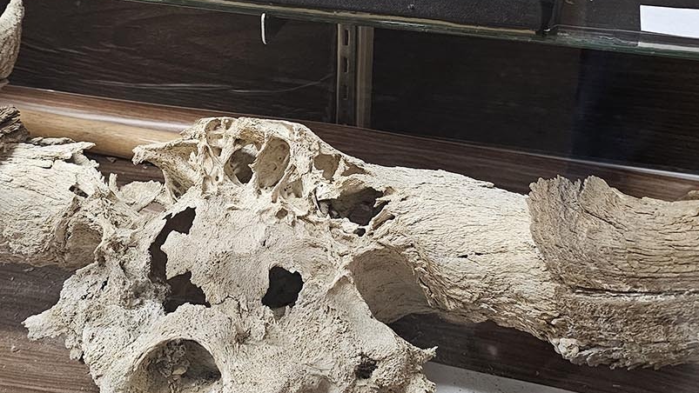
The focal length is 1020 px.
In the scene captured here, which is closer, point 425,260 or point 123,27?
point 425,260

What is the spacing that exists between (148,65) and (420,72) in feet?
1.41

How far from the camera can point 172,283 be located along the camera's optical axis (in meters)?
0.97

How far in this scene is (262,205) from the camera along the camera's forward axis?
3.00 ft

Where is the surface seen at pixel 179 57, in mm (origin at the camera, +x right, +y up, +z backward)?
(-248, 203, -1471)

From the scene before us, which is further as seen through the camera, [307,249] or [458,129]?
[458,129]

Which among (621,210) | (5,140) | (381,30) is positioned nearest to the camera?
(621,210)

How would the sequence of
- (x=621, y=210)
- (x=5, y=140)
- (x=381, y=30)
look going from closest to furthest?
(x=621, y=210)
(x=5, y=140)
(x=381, y=30)

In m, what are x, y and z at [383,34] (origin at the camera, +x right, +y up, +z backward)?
(0.04, 0.20, -1.28)

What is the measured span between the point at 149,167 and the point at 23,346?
12.8 inches

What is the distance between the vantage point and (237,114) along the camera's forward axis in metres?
1.47

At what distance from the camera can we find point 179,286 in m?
0.97

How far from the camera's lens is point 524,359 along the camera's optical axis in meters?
1.08

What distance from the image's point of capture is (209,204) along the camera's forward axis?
93cm

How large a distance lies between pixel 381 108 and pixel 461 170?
0.52 ft

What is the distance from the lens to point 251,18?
1.31 metres

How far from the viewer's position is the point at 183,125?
1394mm

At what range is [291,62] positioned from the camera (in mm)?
1386

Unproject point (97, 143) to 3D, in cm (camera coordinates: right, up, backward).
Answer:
(-34, 7, -136)

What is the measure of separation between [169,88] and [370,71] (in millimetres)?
329

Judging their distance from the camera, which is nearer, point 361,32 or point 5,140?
point 5,140

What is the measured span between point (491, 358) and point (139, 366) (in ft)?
1.24

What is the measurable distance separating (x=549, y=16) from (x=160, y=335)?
445 millimetres
